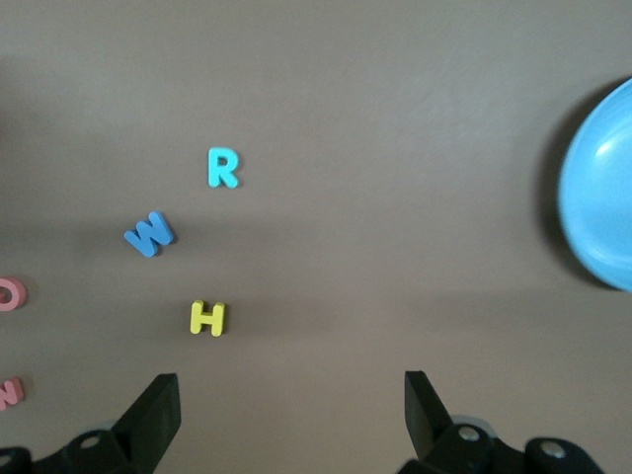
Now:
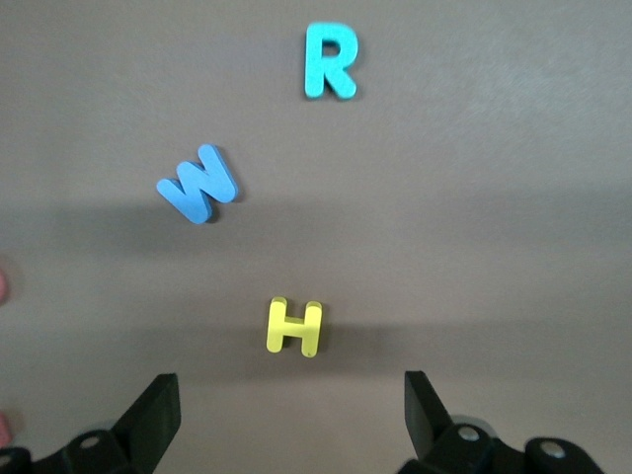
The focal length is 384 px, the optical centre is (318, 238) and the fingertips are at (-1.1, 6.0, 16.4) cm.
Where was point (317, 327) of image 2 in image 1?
[220, 317]
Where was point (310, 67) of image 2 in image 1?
[211, 171]
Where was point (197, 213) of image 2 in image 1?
[148, 251]
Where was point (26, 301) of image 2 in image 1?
[38, 305]
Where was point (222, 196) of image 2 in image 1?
[163, 241]
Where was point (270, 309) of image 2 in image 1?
[192, 308]
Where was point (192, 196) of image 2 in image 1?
[145, 241]
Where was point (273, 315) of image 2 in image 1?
[194, 311]
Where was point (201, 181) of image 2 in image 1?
[150, 232]
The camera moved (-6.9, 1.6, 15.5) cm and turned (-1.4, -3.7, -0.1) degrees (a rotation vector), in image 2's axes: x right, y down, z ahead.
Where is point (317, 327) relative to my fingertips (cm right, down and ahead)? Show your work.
In image 1: (220, 317)
Lens distortion: small
With the camera's turn undone = (220, 317) rotated by (1.4, 3.7, 0.1) degrees = (246, 306)
Shift in x = 246 - 317 = -71 px
Pixels from centre = 246 - 318 = -72 px
Depth = (focal length × move right - pixels from centre × move ahead) / shift = (384 × (-6.9) - (-72) × 15.5) / (-71) = (-2649.6 - (-1116)) / (-71) = -1533.6 / (-71) = 21.6 cm
Right of the camera = (x - centre x) × depth / focal length = (317 - 318) × 21.6 / 384 = -0.1 cm
Down from the camera = (y - centre y) × depth / focal length = (327 - 238) × 21.6 / 384 = 5.0 cm
Offset = (right, down, depth) - fingertips = (-0.1, 5.0, 21.6) - (-1.1, 6.0, 16.4) = (1.0, -1.0, 5.2) cm
Between the fingers? no
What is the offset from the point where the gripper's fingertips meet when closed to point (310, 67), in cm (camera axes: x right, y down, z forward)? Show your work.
In image 1: (211, 171)
Lens distortion: small
With the camera's turn undone = (211, 171) rotated by (1.4, 3.7, 0.1) degrees = (237, 162)
Shift in y = 162 - 67 = 95 px
Pixels from centre = 162 - 238 = -76 px
Depth = (focal length × move down - pixels from centre × move ahead) / shift = (384 × 1.6 - (-76) × 15.5) / 95 = (614.4 - (-1178)) / 95 = 1792.4 / 95 = 18.9 cm
Right of the camera = (x - centre x) × depth / focal length = (310 - 318) × 18.9 / 384 = -0.4 cm
Down from the camera = (y - centre y) × depth / focal length = (67 - 238) × 18.9 / 384 = -8.4 cm
Offset = (right, down, depth) - fingertips = (-0.4, -8.4, 18.9) - (-1.1, 6.0, 16.4) = (0.7, -14.4, 2.5) cm
Between the fingers? no
